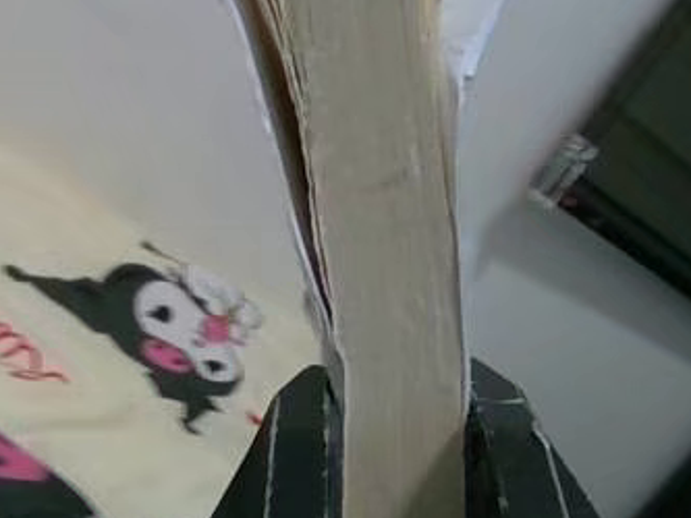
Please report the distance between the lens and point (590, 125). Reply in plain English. 96.3 cm, roughly.
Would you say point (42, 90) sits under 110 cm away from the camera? yes
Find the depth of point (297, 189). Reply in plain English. 10.3 cm, roughly.
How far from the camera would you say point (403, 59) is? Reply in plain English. About 10.7 cm from the camera.
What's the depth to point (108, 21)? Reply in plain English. The camera is 80.2 cm from point (108, 21).
